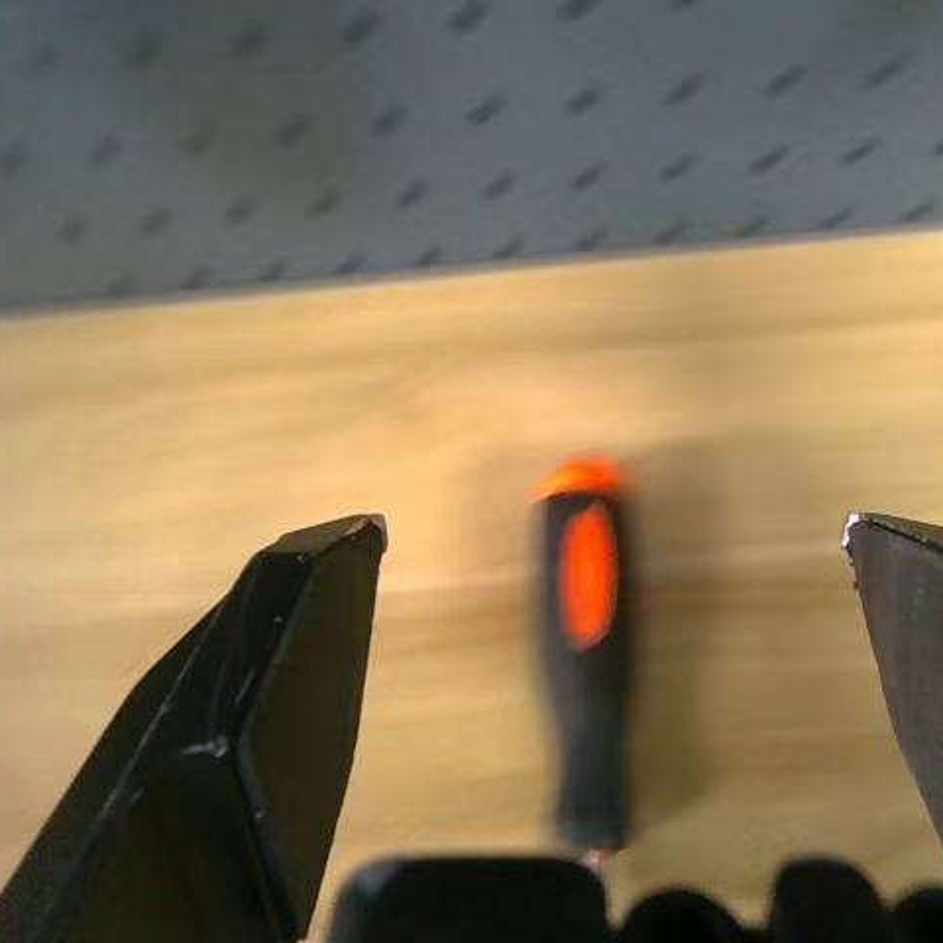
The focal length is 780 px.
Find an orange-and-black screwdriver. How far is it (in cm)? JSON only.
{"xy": [584, 549], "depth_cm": 18.3}
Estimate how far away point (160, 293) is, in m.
0.259
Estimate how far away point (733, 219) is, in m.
0.240
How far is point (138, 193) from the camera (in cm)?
22.1
